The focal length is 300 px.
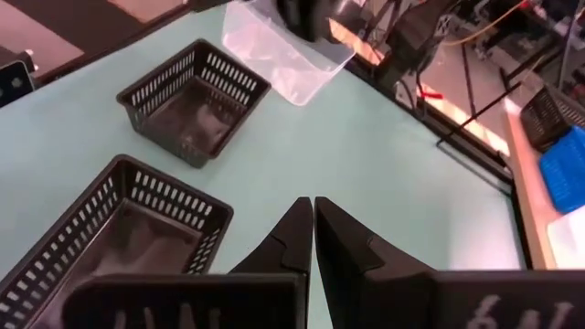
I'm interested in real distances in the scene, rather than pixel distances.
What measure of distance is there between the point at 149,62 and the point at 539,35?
4.618 m

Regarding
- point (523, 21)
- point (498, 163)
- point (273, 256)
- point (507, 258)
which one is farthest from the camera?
point (523, 21)

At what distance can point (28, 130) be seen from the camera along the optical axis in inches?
10.85

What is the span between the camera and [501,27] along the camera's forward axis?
3652 millimetres

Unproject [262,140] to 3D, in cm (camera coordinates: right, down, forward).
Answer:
(-3.9, -3.3, 40.8)

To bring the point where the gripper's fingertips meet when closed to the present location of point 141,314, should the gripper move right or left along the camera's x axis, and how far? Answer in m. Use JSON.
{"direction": "left", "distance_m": 0.029}

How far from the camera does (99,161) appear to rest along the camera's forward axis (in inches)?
11.46

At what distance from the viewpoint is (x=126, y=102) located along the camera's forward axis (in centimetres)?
29.2

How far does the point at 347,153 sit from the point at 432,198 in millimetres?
174

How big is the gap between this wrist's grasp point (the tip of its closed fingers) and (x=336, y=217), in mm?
24

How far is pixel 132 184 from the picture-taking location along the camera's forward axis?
269mm

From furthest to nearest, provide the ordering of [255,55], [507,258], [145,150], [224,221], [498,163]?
[498,163] > [507,258] > [255,55] > [145,150] > [224,221]

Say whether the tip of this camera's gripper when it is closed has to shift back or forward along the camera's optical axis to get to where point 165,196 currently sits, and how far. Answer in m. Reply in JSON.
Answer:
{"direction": "forward", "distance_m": 0.165}

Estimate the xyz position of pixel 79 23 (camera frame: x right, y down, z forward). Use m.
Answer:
(-0.265, -0.177, 0.370)

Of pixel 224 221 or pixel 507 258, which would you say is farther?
pixel 507 258

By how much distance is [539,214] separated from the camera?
0.330 m

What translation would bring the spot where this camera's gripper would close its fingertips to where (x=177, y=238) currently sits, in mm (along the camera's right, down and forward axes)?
(-119, 53, 176)

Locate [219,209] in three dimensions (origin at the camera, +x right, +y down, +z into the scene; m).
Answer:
(-0.065, 0.041, 0.270)

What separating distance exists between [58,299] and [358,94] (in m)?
0.523

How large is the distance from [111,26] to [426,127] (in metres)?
0.580

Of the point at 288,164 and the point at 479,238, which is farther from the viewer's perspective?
the point at 479,238

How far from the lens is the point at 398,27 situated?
1.682 ft

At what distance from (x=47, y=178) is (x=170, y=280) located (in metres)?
0.304

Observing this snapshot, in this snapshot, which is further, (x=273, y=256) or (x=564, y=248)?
(x=564, y=248)

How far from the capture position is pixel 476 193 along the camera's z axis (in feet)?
1.893

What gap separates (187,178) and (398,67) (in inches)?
17.55

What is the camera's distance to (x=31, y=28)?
0.335 m
